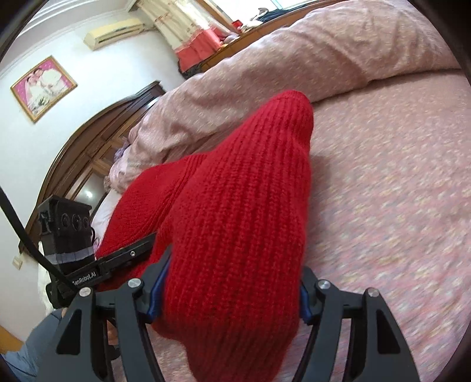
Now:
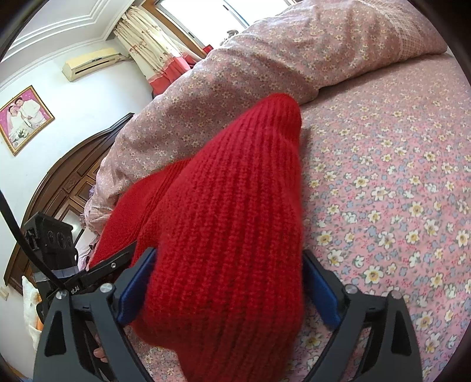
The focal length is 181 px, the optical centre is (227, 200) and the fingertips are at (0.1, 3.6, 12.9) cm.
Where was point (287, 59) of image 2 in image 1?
[349, 52]
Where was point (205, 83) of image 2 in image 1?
[281, 57]
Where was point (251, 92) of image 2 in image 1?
[320, 72]
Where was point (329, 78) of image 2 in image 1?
[379, 74]
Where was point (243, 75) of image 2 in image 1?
[315, 57]
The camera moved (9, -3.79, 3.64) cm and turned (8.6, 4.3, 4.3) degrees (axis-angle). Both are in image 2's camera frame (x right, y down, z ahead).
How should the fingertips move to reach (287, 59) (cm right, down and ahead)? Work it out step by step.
Match in image 1: (349, 52)
Lens distortion: too large to triangulate
Depth by eye ≈ 18.4 cm
Right of the camera ≈ 8.3 cm
Down from the camera ≈ -19.7 cm
From the fingertips = (right, down, depth) - fingertips = (8.3, -19.7, 18.4) - (0.1, 3.6, 12.9) = (8.2, -23.3, 5.5) cm
Would closing now pinch that exact spot? no
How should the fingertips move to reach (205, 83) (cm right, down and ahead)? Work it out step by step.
Match in image 1: (281, 57)
Lens distortion: too large to triangulate
Depth by eye ≈ 22.9 cm
Right of the camera ≈ -3.3 cm
Down from the camera ≈ -17.7 cm
From the fingertips = (right, down, depth) - fingertips = (-3.3, -17.7, 22.9) - (0.1, 3.6, 12.9) = (-3.4, -21.3, 10.0) cm
Would closing now pinch that exact spot? no
